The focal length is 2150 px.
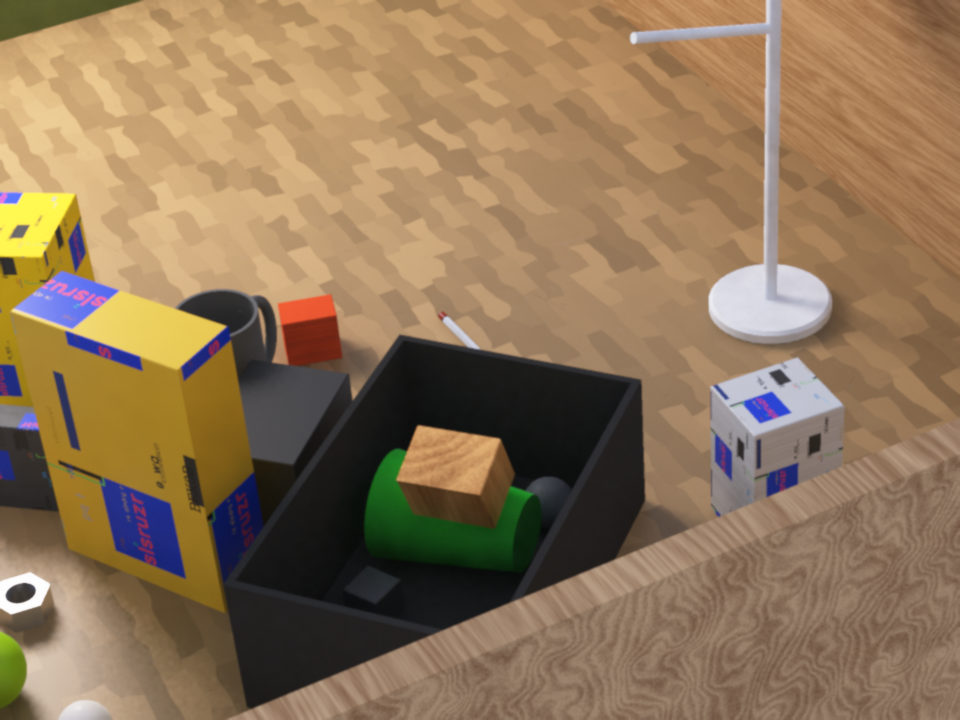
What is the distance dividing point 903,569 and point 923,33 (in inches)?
37.82

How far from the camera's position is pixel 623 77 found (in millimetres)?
2219

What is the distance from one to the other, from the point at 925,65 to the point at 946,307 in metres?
0.21

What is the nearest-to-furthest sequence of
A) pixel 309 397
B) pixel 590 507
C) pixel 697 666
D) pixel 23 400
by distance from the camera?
pixel 697 666 → pixel 590 507 → pixel 309 397 → pixel 23 400

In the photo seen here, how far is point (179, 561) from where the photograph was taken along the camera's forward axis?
1.61 metres

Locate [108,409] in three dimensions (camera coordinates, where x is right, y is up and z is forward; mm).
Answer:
(-269, -36, 1551)

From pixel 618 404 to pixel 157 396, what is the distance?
35.4 centimetres

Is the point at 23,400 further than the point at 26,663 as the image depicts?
Yes

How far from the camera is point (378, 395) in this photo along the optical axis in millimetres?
1650

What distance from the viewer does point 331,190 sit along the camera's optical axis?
2.08m

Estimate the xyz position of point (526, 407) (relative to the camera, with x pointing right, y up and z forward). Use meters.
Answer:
(0.036, -0.037, 1.670)

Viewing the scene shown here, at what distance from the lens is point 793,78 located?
2040mm

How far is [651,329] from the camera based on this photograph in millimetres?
1867

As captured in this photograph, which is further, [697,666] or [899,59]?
[899,59]

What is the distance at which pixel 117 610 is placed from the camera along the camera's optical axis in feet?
5.35

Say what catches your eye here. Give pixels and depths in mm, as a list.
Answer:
- block (456, 476): 1541 mm
- pencil (457, 330): 1875 mm

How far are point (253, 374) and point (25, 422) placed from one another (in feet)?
0.60

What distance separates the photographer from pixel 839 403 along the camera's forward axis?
157.4 cm
